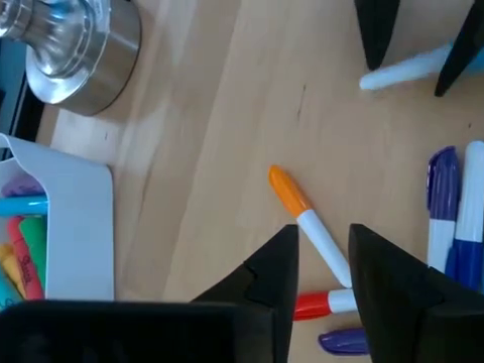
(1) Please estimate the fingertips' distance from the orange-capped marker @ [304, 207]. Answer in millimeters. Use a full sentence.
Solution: The straight-line distance between the gripper tips and the orange-capped marker @ [304, 207] is 90 millimeters.
